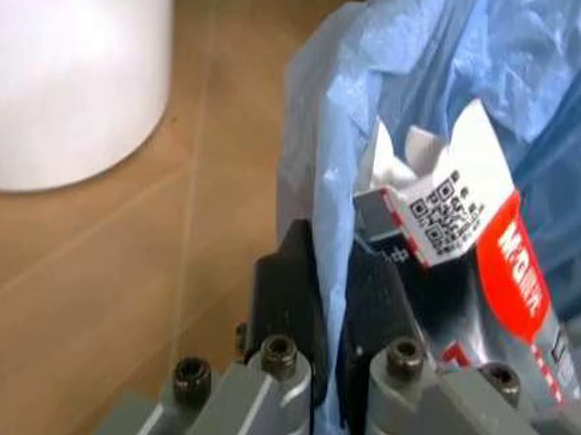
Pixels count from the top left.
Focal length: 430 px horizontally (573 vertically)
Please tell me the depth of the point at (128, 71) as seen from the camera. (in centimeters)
49 cm.
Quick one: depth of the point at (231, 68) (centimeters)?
69 cm.
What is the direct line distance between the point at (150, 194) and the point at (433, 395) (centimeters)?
49 cm.
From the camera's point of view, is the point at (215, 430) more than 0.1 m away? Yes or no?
No.
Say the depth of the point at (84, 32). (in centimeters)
42 cm.
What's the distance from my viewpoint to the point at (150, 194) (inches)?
21 in.
